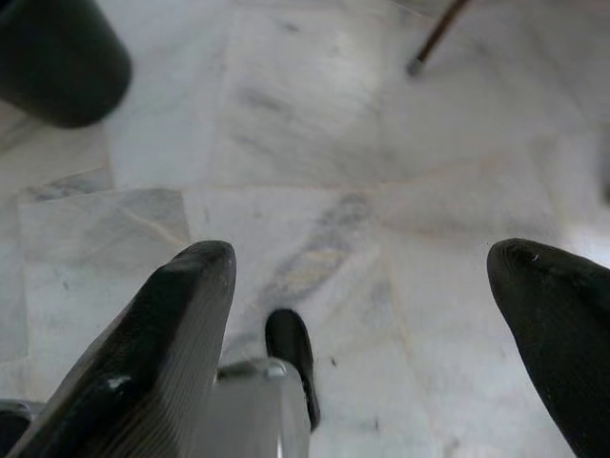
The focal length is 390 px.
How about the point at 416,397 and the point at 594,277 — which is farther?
the point at 416,397

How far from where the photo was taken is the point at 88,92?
772 millimetres

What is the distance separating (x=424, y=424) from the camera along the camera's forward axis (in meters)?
0.628

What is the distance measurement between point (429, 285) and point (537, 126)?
43.9cm

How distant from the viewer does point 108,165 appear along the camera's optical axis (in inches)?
30.66

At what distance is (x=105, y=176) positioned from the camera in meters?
0.772

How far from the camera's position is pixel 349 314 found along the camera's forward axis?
0.664 meters

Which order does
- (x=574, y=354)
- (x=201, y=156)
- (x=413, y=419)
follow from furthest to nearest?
(x=201, y=156), (x=413, y=419), (x=574, y=354)

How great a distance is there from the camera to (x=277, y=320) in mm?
652

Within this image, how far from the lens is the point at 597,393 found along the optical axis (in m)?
0.063

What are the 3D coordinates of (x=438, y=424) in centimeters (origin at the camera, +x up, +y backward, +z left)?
(-32.3, -62.8, -22.3)

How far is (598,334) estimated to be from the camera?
6.2cm

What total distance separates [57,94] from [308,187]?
0.525 meters

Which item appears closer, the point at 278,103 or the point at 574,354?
the point at 574,354

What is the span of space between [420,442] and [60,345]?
64.8cm

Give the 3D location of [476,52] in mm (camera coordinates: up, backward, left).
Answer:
(386, -853, -388)

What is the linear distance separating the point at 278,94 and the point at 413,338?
520 mm

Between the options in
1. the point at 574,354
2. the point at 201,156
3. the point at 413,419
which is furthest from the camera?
the point at 201,156

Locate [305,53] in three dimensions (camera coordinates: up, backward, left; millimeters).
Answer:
(355, -792, -6)

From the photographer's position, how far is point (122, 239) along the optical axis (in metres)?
0.724

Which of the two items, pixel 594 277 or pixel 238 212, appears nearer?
pixel 594 277

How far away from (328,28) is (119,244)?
1.999 feet

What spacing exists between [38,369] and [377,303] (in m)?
0.618
